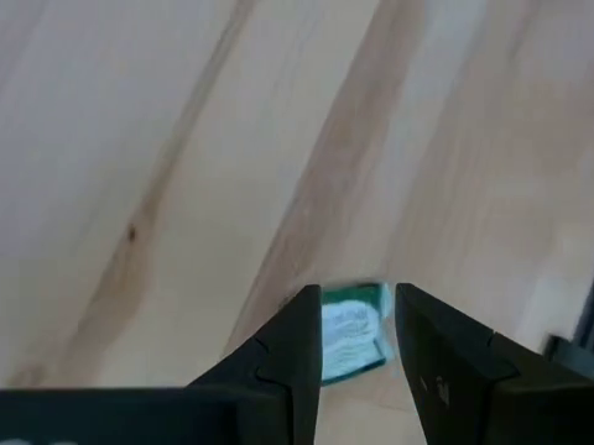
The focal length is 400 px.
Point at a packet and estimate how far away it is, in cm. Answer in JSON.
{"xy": [352, 336], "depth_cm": 16.3}
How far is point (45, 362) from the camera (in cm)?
12.2
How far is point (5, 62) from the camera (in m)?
0.113
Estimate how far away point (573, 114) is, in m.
0.213
